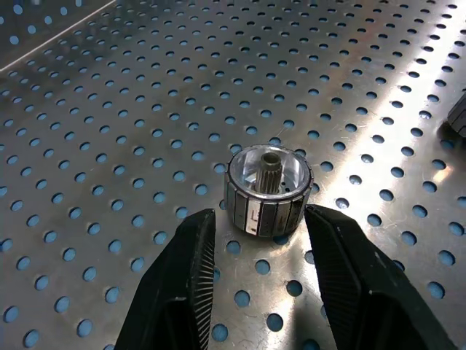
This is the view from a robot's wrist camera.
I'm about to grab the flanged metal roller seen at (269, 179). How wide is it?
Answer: I'd say 34 mm.
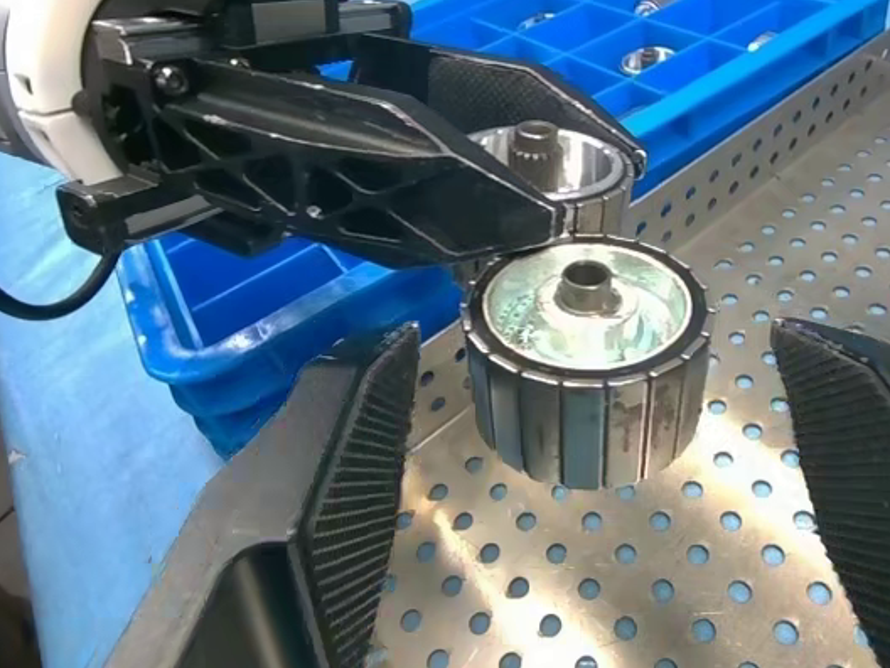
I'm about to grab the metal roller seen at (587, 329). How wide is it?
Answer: I'd say 38 mm.
